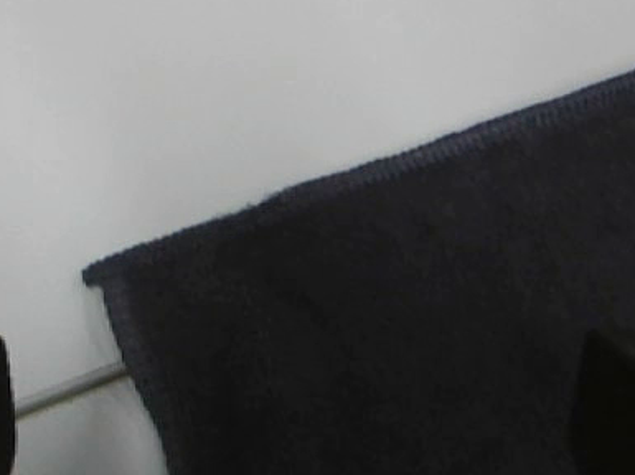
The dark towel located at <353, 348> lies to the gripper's right.
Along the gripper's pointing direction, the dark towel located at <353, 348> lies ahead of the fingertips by 0.07 m.
